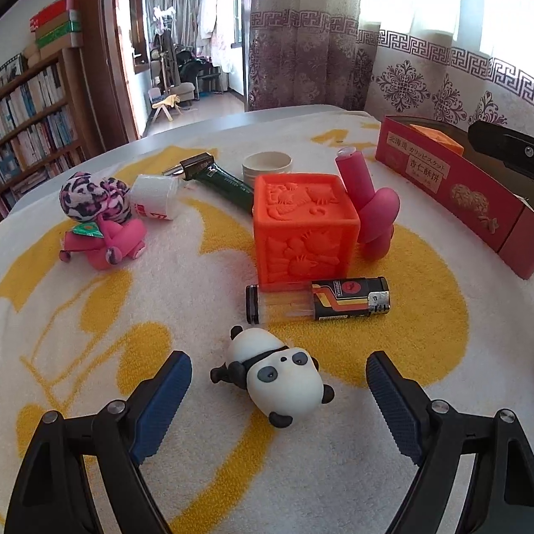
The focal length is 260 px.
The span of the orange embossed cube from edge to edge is 5.2 centimetres.
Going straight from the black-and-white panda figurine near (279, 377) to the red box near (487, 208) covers 23.5 centimetres.
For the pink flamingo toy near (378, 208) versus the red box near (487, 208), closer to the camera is the pink flamingo toy.
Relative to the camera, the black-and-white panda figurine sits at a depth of 9.6 centimetres.
